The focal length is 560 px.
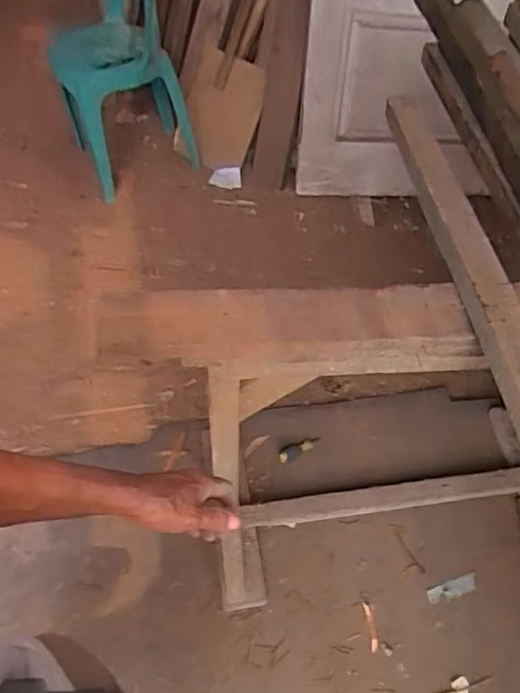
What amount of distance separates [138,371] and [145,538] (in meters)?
0.514

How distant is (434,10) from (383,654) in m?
1.382

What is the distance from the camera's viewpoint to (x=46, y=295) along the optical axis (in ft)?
5.934

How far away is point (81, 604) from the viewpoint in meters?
1.243

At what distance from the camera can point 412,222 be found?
82.32 inches

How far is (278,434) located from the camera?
149.1 cm

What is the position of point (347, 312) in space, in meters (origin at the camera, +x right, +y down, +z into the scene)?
(0.126, -0.039, 0.799)

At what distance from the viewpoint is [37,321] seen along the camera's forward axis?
5.789ft

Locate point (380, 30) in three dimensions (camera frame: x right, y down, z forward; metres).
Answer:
(0.361, -0.882, 1.804)

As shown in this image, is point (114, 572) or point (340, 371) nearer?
point (340, 371)

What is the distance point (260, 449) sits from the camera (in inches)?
58.07

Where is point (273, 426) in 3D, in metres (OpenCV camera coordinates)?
(0.041, 0.228, 1.497)

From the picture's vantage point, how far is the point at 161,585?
49.86 inches

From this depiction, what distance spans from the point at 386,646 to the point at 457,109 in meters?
1.099

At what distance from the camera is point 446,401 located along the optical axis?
156.6 centimetres

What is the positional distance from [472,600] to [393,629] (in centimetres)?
20.9

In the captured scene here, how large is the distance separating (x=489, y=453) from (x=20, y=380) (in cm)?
133.5

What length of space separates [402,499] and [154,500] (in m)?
0.941

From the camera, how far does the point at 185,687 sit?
1.115 meters
